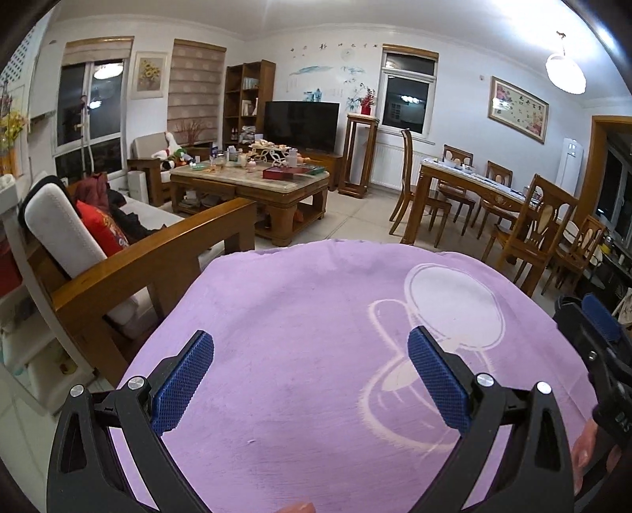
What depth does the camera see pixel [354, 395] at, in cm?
17.6
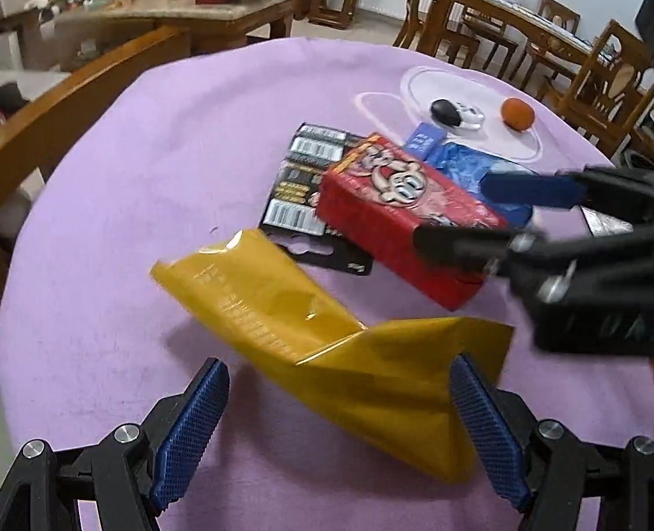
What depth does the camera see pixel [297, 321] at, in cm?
12.7
